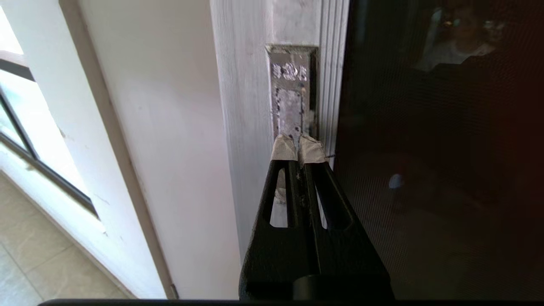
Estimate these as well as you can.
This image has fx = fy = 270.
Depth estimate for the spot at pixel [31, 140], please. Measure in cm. 161.2
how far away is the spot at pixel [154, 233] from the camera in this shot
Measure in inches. 35.4
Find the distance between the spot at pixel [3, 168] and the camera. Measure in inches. 85.0
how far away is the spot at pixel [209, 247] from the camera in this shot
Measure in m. 0.718
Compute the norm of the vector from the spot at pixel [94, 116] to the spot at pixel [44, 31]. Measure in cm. 22.1
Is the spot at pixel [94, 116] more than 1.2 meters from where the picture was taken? no
